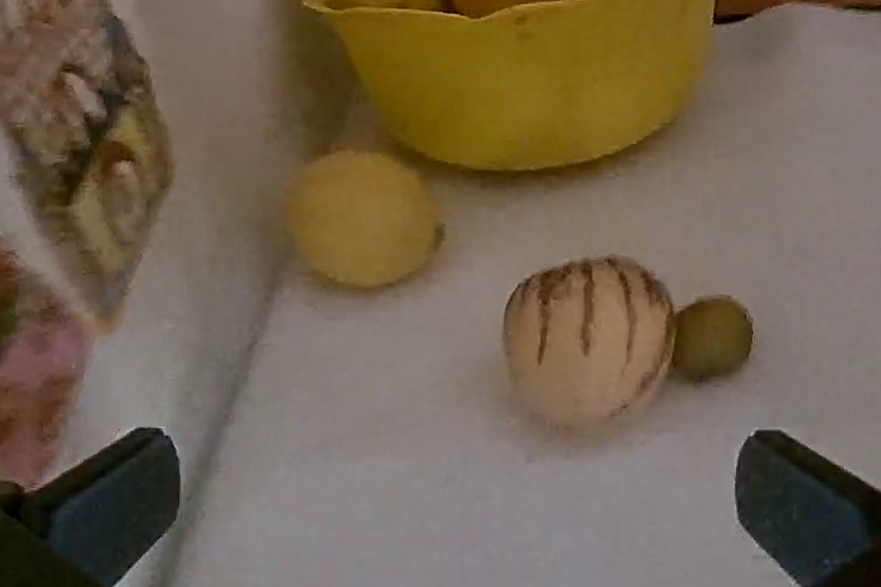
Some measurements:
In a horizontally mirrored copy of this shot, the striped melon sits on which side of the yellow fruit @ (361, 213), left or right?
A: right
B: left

B: left

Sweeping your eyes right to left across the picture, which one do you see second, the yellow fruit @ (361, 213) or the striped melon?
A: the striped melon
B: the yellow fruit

B: the yellow fruit

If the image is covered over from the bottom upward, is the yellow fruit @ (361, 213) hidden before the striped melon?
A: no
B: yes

A: no

